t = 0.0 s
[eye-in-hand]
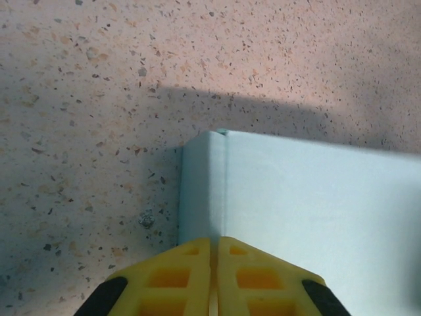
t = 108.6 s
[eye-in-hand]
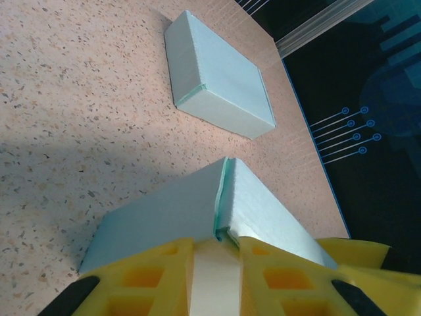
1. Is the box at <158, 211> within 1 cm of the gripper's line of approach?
nope
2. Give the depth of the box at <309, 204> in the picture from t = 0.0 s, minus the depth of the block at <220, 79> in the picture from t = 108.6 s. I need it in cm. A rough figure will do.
-16
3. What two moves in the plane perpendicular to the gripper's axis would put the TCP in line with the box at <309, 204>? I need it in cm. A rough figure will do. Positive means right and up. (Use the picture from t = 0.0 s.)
(4, 0)
